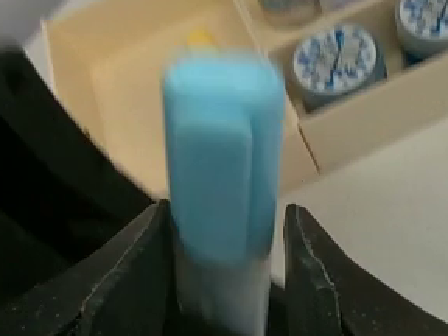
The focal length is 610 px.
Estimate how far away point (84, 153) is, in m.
0.17
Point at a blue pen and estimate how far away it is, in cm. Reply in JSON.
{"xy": [223, 101], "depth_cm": 11.3}
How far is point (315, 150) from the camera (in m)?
0.43
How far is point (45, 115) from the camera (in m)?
0.16
